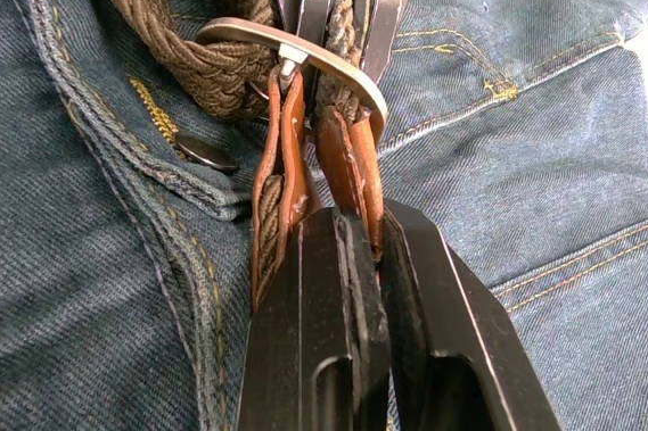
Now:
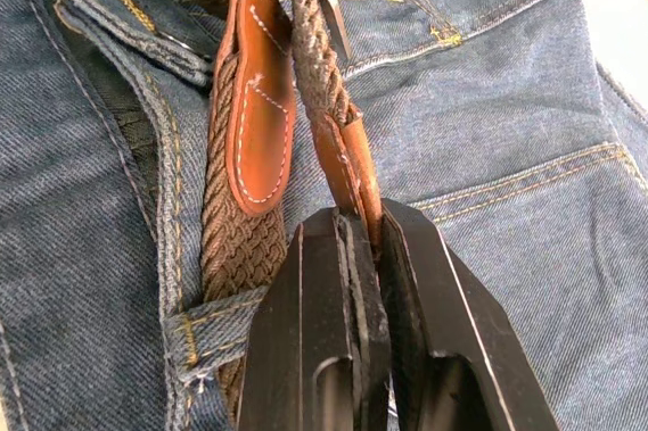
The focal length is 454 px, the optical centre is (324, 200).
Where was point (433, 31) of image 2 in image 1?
[487, 84]
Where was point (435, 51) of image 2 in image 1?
[490, 107]
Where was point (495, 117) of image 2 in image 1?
[560, 184]
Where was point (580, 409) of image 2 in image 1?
out of view
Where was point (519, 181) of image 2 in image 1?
[585, 259]
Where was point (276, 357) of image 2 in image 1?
on the gripper
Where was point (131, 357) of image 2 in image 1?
out of view
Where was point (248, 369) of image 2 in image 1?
on the gripper
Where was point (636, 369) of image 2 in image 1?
out of view
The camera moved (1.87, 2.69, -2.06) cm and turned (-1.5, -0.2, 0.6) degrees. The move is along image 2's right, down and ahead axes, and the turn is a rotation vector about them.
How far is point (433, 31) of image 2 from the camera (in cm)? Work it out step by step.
In image 1: (487, 84)
Lens distortion: small
With the camera's turn undone = (487, 84) rotated by (1.5, 0.2, -0.6) degrees = (489, 69)
Parallax in x = 489 − 433 = 56 px
Pixels from centre = 489 − 324 = 165 px
Depth = (focal length × move right − pixels from centre × move ahead) / parallax = (454 × 1.87 − 165 × (-2.06)) / 56 = (848.98 − (-339.9)) / 56 = 1188.88 / 56 = 21.2 cm
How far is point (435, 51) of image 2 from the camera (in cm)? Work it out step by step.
In image 1: (490, 107)
Lens distortion: small
With the camera's turn undone = (490, 107) rotated by (1.5, 0.2, -0.6) degrees = (492, 93)
Parallax in x = 492 − 435 = 57 px
Pixels from centre = 492 − 324 = 168 px
Depth = (focal length × move right − pixels from centre × move ahead) / parallax = (454 × 1.87 − 168 × (-2.06)) / 57 = (848.98 − (-346.08)) / 57 = 1195.06 / 57 = 21.0 cm
